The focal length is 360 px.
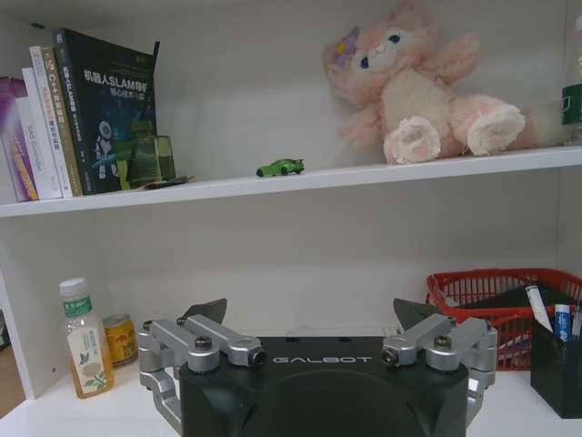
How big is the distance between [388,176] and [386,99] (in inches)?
7.31

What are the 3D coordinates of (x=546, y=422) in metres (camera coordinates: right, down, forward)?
(0.330, 0.258, 0.462)

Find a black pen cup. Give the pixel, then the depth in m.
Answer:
(554, 355), 0.470 m

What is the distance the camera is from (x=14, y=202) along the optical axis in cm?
61.2

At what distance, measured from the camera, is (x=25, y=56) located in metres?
0.66

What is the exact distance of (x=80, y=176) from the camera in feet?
1.92

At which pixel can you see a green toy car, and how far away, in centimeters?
[279,168], 54.3 centimeters

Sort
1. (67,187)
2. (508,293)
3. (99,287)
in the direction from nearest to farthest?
1. (67,187)
2. (508,293)
3. (99,287)

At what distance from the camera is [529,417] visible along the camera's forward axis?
473 millimetres

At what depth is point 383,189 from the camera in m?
0.70

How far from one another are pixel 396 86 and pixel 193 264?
542mm

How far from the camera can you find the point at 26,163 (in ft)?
1.97

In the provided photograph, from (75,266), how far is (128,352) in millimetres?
212

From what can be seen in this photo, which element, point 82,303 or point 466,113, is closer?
point 466,113

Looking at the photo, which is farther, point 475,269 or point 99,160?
point 475,269

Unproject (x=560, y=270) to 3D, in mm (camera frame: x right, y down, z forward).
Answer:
(490, 86, 649)

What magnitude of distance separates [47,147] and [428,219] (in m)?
0.69

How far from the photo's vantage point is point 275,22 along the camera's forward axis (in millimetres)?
666

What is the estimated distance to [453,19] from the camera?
0.62 metres

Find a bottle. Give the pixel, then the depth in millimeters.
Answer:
(84, 338), 597 millimeters
